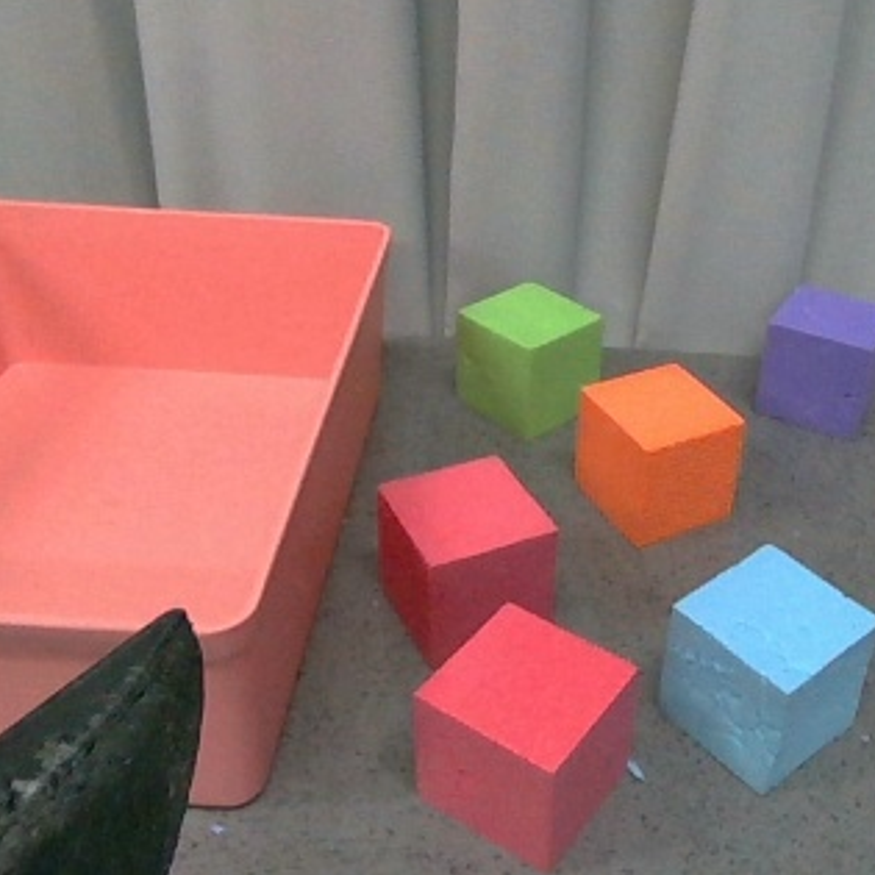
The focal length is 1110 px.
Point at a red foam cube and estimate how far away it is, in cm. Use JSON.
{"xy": [465, 540], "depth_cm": 45.8}
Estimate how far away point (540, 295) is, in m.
0.65
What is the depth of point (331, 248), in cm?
62.7
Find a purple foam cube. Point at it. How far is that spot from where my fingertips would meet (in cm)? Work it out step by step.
Where the fingertips would meet: pixel (667, 653), depth ~ 10.2 cm
Purple foam cube: pixel (823, 337), depth ~ 63.1 cm
Forward = object depth - fingertip depth = 63.1 - 10.2 = 52.9 cm
Right of the fingertips ~ 14.3 cm
Down from the fingertips ~ -8.4 cm
Distance = sqrt(forward**2 + right**2 + down**2) = sqrt(52.9**2 + 14.3**2 + (-8.4)**2) = 55.4 cm
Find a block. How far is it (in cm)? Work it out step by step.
Pixel: (529, 715)
Edge pixels: (468, 824), (575, 636)
Apparent span = sqrt((575 - 468)**2 + (824 - 636)**2) = 216 px
True span ~ 7.9 cm
Distance = focal length * true span / apparent span = 1110 * 7.9 / 216 = 40.6 cm
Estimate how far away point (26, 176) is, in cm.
66.9
